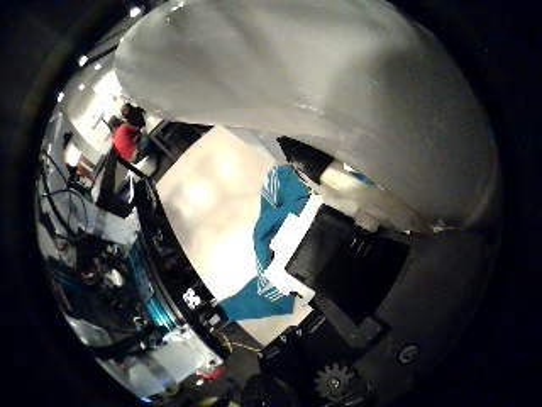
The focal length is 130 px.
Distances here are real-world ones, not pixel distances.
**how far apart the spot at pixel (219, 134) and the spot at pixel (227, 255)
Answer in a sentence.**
The straight-line distance between the spot at pixel (219, 134) and the spot at pixel (227, 255) is 50.6 centimetres.

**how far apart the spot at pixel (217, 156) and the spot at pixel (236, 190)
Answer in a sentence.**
The straight-line distance between the spot at pixel (217, 156) and the spot at pixel (236, 190) is 18.9 centimetres.

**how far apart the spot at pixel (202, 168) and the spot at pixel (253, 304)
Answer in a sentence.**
The straight-line distance between the spot at pixel (202, 168) and the spot at pixel (253, 304) is 47.2 centimetres.

